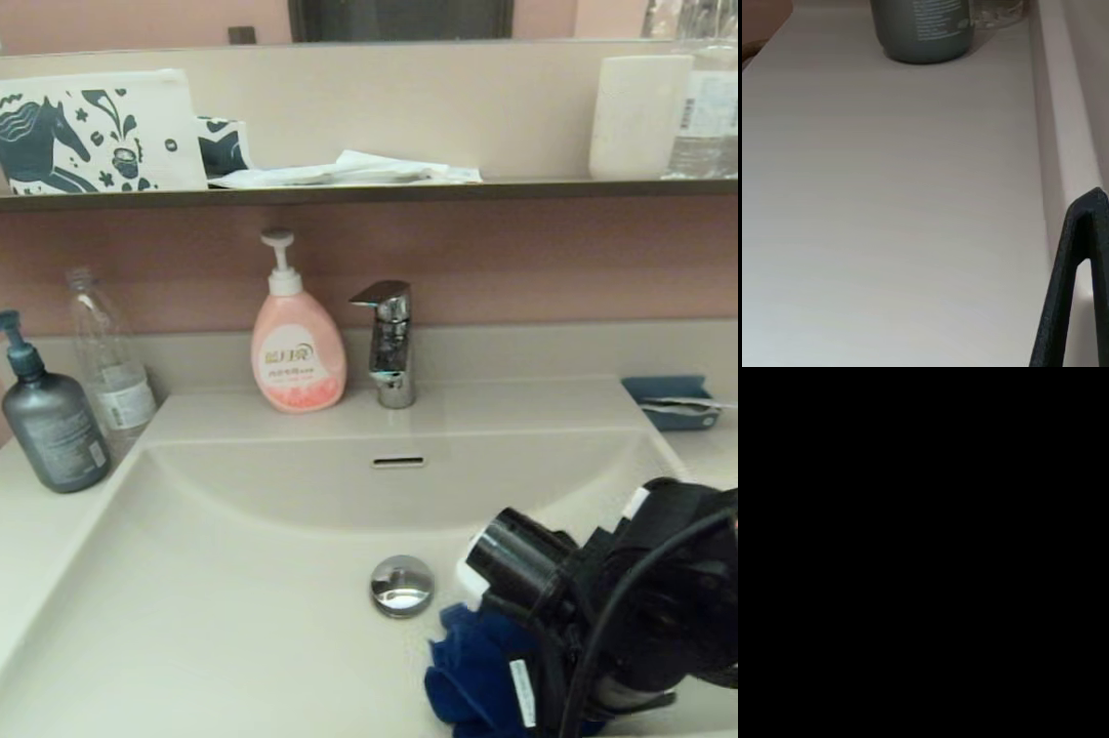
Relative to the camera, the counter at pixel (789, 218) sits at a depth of 339 mm.
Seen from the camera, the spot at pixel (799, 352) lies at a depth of 259 mm.
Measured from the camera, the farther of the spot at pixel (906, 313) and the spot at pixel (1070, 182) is the spot at pixel (906, 313).
